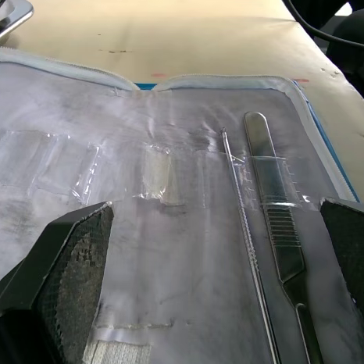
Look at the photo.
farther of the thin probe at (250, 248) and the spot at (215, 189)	the spot at (215, 189)
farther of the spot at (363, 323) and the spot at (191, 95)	the spot at (191, 95)
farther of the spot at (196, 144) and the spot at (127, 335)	the spot at (196, 144)
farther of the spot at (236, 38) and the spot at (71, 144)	the spot at (236, 38)
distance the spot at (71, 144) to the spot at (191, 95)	7.1 centimeters
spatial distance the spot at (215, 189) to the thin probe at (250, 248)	2.9 centimeters
